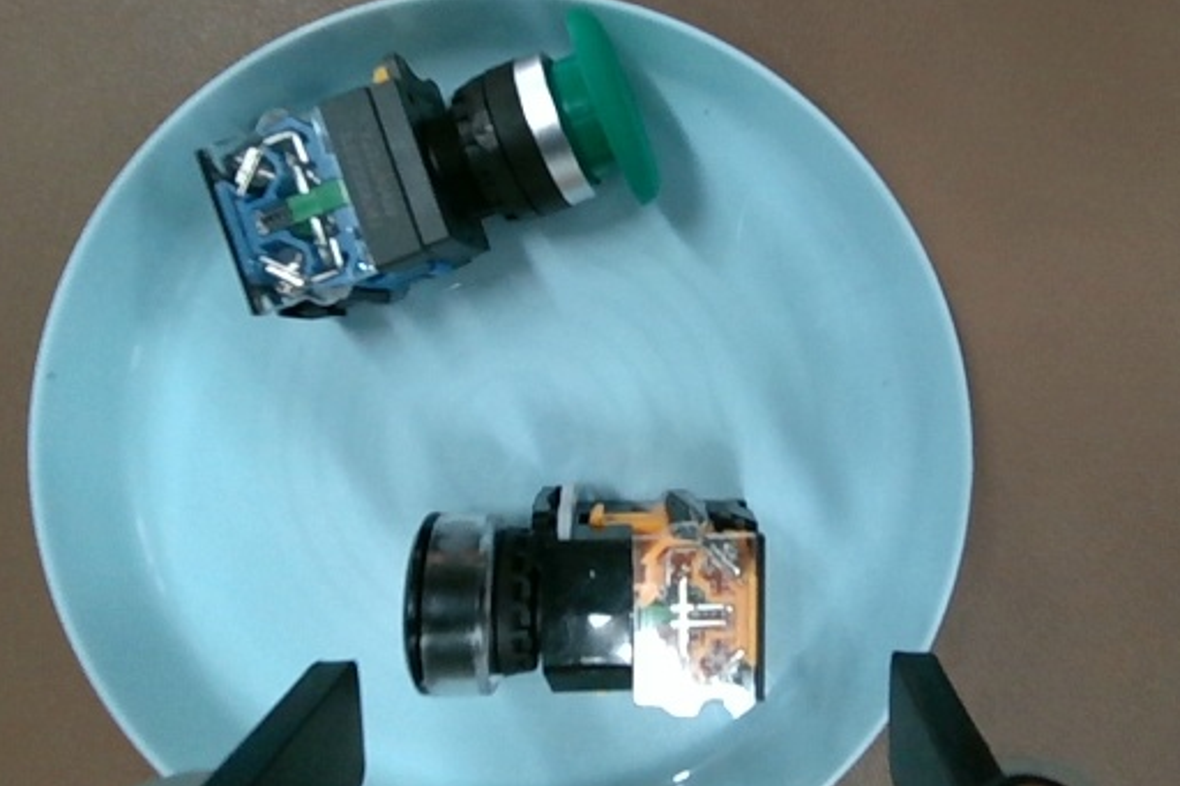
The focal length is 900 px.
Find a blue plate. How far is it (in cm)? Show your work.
Position in the image: (743, 337)
Endpoints: (31, 433), (969, 433)
Size in the image = 969 − 31 = 938 px
Actual size ≈ 18.4 cm
Depth = focal length × actual size ÷ size in the image = 900 × 18.4 ÷ 938 = 17.7 cm
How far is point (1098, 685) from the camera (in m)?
0.19
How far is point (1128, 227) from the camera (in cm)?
19.0
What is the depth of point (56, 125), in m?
0.19
